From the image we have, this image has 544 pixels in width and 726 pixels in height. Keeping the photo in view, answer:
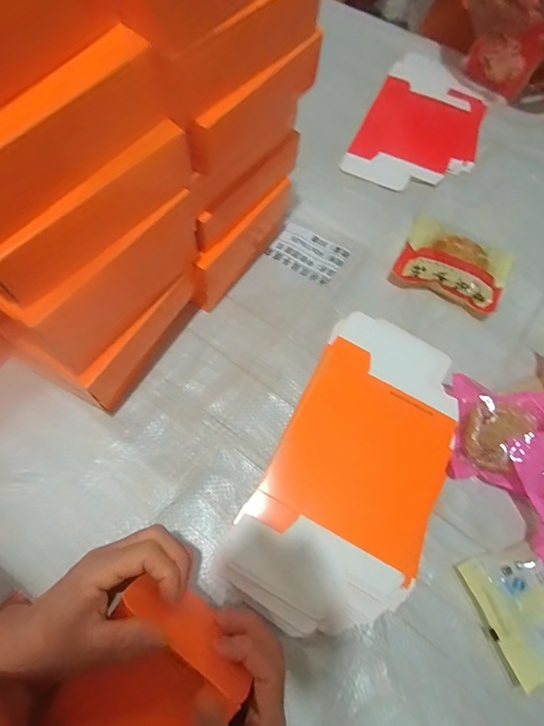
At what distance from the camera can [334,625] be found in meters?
0.340

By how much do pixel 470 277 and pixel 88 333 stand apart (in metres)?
0.420

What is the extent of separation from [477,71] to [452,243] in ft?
1.277

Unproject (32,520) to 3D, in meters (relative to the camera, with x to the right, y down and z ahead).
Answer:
(-0.219, 0.144, 0.373)

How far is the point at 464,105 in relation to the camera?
64.7 centimetres

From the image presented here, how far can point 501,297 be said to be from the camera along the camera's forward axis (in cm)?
49.1

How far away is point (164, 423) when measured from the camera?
0.420m

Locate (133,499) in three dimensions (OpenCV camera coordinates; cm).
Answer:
(-13.0, 12.8, 38.3)

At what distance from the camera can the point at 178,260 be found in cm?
36.9

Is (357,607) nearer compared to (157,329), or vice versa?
(357,607)

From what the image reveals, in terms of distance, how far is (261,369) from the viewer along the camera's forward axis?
0.448 meters

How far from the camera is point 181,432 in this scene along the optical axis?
0.416 m

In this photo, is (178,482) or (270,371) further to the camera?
(270,371)

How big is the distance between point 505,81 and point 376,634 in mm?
797

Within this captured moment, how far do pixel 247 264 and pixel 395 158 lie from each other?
280 millimetres

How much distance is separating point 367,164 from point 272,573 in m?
0.532

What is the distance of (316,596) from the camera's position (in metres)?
0.329

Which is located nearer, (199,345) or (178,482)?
(178,482)

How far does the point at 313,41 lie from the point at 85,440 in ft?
1.335

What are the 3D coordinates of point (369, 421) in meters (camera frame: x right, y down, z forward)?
(0.095, 0.057, 0.399)

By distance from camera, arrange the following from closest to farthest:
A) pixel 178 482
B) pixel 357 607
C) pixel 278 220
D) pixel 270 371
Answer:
pixel 357 607, pixel 178 482, pixel 270 371, pixel 278 220

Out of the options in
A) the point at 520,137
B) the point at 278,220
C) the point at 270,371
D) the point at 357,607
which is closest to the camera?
the point at 357,607

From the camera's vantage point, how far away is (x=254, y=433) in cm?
42.0
